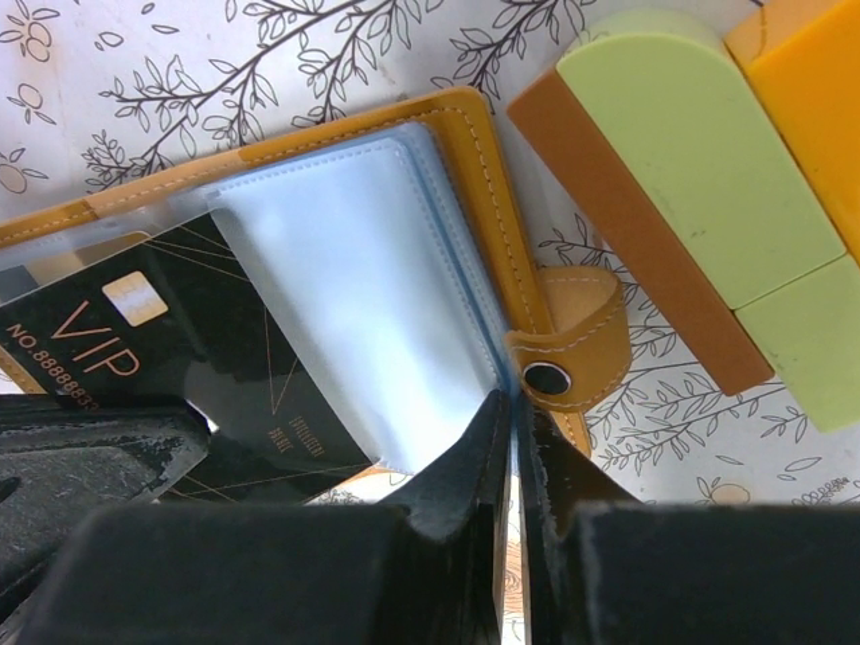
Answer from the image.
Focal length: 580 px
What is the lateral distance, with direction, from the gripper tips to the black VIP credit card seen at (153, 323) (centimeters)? left 8.4 centimeters
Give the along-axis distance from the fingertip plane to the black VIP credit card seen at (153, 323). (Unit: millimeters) about 6 millimeters
